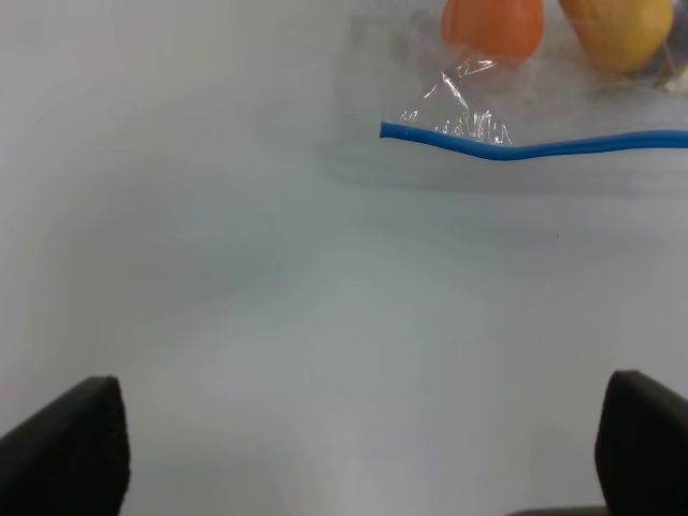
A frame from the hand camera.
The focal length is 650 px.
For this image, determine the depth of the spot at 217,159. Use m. 0.505 m.
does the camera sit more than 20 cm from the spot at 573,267 Yes.
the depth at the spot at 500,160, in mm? 506 mm.
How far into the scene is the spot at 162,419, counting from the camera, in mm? 389 mm.
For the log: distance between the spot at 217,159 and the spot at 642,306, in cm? 32.5 cm.
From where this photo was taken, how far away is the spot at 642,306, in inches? 17.6 in.
